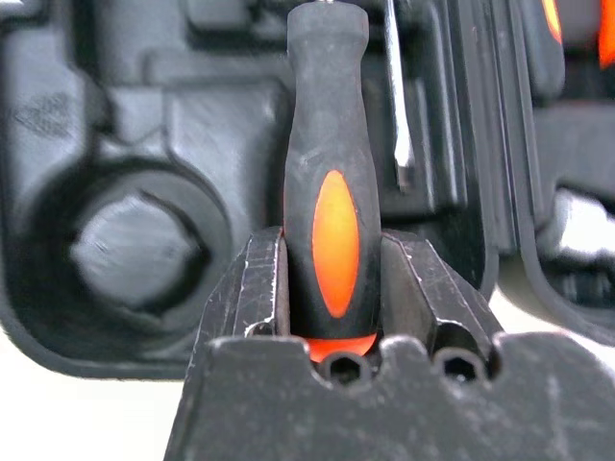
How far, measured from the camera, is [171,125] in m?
0.107

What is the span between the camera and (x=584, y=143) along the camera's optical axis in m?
0.117

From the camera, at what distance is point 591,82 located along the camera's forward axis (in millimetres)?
125

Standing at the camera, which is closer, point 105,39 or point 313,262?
point 313,262

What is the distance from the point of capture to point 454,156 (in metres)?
0.112

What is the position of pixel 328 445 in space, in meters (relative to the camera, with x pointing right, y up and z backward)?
(0.002, -0.021, -0.036)

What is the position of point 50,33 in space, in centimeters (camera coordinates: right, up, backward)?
(-7.3, 5.6, -10.8)

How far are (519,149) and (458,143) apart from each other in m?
0.019

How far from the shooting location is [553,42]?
12.0 cm

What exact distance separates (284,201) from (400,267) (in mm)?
35

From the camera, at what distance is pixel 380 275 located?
0.088 meters

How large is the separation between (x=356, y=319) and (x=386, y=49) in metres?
0.088

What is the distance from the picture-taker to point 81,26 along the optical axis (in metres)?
0.114

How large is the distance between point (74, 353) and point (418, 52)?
5.09 inches

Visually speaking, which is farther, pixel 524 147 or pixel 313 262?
pixel 524 147

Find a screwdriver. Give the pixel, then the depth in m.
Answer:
(329, 206), 0.086 m

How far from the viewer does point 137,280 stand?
0.102 meters
